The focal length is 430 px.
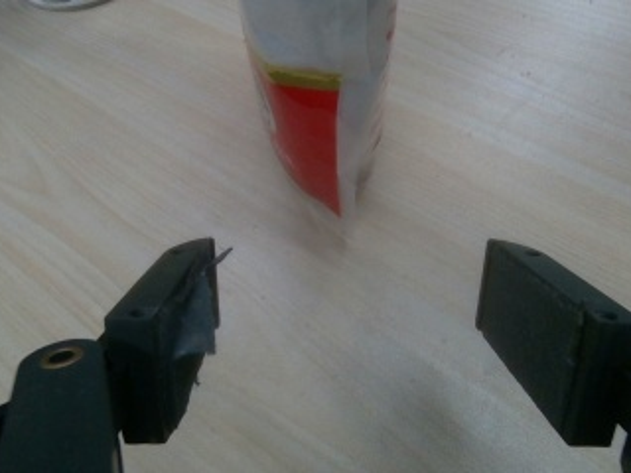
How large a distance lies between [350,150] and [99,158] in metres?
0.120

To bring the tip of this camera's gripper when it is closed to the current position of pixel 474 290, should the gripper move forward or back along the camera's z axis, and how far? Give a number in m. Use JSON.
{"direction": "forward", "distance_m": 0.035}

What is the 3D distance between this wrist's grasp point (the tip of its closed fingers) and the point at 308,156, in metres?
0.043

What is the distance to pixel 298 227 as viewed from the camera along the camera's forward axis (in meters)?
0.164

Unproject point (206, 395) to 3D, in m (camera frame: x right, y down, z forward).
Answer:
(-0.033, 0.048, 0.127)

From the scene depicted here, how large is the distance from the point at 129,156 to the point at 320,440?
5.56 inches

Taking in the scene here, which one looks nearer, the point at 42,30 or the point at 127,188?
the point at 127,188

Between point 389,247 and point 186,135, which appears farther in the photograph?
point 186,135

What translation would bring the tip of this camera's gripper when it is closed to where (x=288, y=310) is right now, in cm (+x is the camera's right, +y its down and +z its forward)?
(-1.6, 1.6, 3.1)

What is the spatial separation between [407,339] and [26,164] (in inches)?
7.01

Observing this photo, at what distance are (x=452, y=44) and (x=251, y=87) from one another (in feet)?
0.346

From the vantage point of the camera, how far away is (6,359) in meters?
0.135

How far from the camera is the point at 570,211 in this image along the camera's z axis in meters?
0.163

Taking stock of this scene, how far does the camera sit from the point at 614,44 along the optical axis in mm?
216

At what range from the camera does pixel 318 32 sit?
9.8cm

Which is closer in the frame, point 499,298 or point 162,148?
point 499,298

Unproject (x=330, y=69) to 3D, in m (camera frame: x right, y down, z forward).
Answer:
(0.004, -0.041, 0.106)

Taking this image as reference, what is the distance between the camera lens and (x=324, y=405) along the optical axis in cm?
12.6

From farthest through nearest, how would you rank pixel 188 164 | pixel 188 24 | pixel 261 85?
pixel 188 24
pixel 188 164
pixel 261 85

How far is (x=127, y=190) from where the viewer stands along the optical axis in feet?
0.575

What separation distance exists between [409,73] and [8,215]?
0.189 metres

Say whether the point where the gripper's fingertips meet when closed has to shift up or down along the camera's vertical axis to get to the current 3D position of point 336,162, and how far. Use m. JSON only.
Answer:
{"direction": "up", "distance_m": 0.031}

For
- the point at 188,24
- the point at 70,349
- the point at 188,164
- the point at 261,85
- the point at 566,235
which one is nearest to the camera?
the point at 70,349

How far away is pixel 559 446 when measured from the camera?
0.120 m

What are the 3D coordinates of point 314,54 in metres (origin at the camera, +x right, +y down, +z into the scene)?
(0.000, -0.044, 0.104)

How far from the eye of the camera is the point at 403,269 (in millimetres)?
153
